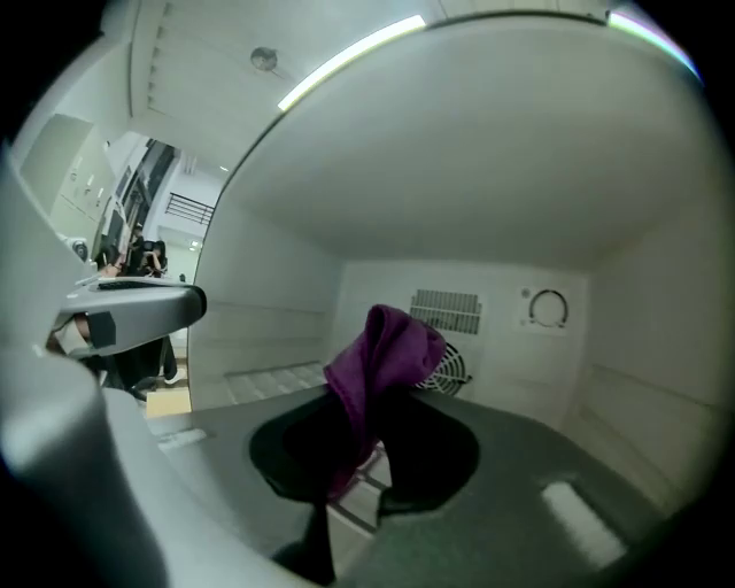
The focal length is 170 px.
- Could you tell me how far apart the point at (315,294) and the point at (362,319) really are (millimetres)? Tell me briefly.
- My estimate is 79 millimetres.
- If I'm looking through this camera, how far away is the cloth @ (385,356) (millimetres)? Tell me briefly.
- Roughly 94 millimetres from the viewpoint.
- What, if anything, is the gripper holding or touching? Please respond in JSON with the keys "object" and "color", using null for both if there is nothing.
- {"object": "cloth", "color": "purple"}
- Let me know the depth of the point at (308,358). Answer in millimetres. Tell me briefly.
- I'd estimate 246 millimetres.
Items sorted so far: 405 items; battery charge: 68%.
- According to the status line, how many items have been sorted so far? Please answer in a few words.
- 405 items
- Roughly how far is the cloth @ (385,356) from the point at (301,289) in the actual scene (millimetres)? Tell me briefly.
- 173 millimetres or so.
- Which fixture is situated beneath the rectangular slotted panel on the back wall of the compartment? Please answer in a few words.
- A round grille
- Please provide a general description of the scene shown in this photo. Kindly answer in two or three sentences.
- The wide-angle view looks into a pale, box-like compartment resembling the inside of a refrigerator, with vents on its back wall. A dark gripper in the foreground has a purple cloth at its fingers. On the left, beyond the opening, a bright indoor room with people in the background is visible.
